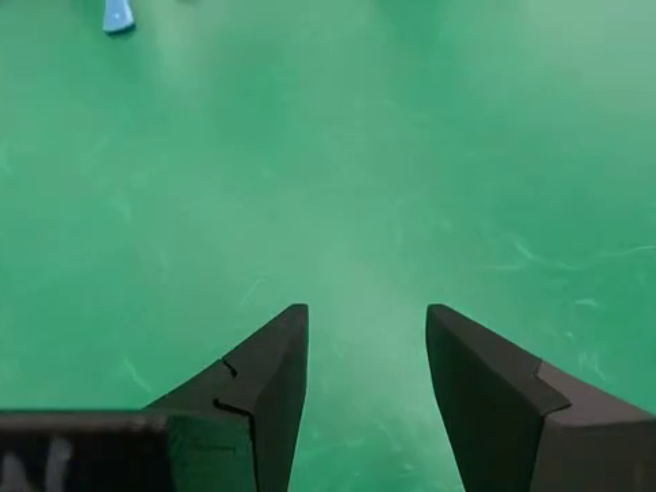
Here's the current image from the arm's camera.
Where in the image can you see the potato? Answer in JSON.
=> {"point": null}
